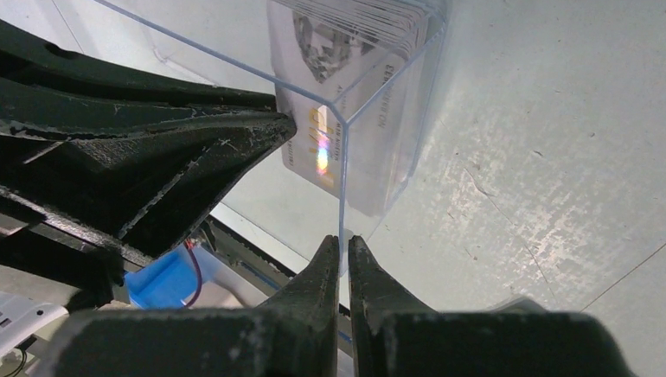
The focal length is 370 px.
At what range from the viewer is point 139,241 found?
140mm

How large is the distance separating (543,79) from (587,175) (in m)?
0.039

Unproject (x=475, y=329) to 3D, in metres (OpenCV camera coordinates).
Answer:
(0.013, 0.013, 0.033)

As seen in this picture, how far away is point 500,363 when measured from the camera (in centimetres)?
3.1

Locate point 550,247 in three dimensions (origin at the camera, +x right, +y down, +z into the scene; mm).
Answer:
(96, 26, 160)

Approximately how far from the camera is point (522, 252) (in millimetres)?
172

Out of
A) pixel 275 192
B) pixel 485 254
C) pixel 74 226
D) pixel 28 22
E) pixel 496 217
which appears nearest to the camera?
pixel 74 226

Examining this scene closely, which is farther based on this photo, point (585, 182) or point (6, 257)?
point (585, 182)

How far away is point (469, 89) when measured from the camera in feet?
0.442

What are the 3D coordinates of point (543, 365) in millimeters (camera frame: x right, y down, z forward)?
(18, 15, 30)

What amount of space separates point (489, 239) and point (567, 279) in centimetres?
3.9

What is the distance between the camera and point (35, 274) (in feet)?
0.369

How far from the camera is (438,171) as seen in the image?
0.564ft

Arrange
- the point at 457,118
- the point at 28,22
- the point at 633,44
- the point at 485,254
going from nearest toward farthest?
1. the point at 633,44
2. the point at 457,118
3. the point at 485,254
4. the point at 28,22

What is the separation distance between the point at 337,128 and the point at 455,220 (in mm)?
85

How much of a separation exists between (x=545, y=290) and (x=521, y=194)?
0.204ft

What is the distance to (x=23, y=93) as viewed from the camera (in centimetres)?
10.0

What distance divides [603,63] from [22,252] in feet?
0.584

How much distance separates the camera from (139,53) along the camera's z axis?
0.275 m

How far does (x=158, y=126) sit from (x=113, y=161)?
2.0 centimetres

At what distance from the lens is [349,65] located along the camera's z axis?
0.400 feet

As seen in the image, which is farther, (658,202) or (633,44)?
(658,202)
